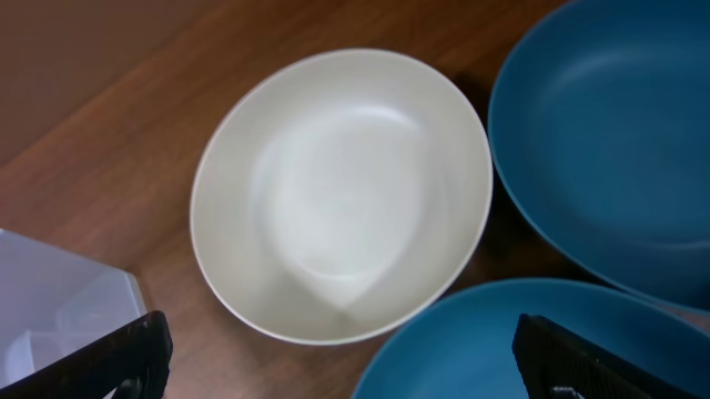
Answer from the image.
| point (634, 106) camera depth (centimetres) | 24.2 |
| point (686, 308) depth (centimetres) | 15.5 |
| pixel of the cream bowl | (338, 188) |
